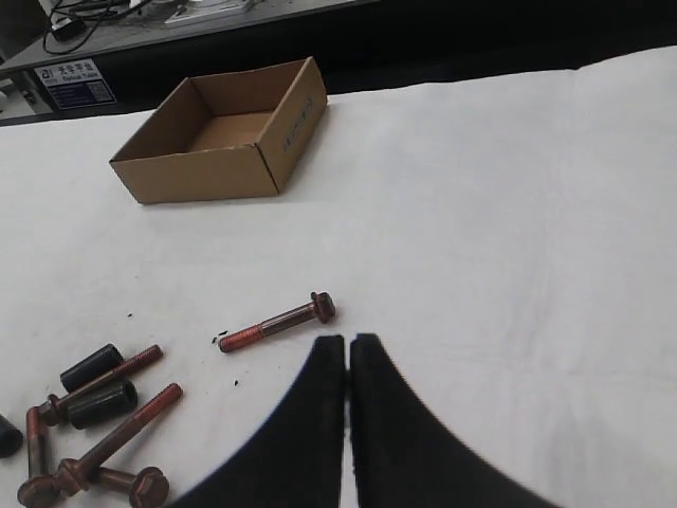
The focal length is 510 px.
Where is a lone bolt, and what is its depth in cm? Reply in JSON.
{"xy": [277, 322], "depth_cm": 31.7}
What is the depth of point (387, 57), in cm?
61.3
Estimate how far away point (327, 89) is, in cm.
58.5
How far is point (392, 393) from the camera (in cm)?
9.5
